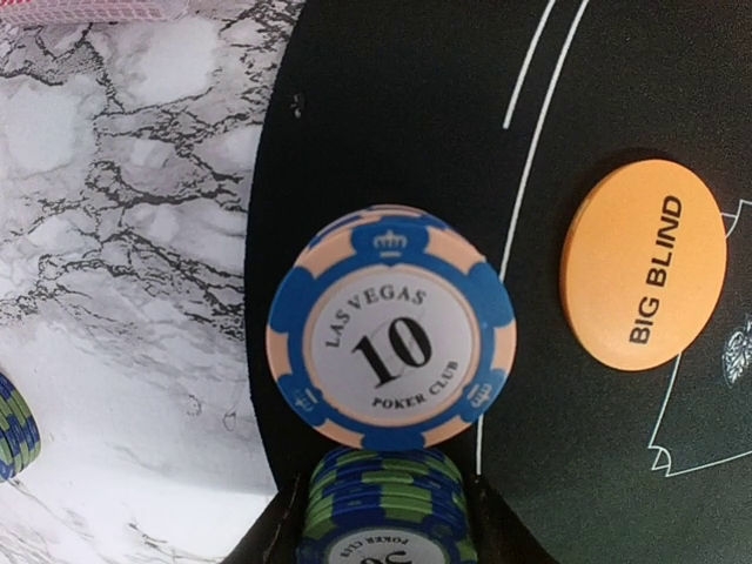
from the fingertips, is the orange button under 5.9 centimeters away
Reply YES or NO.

NO.

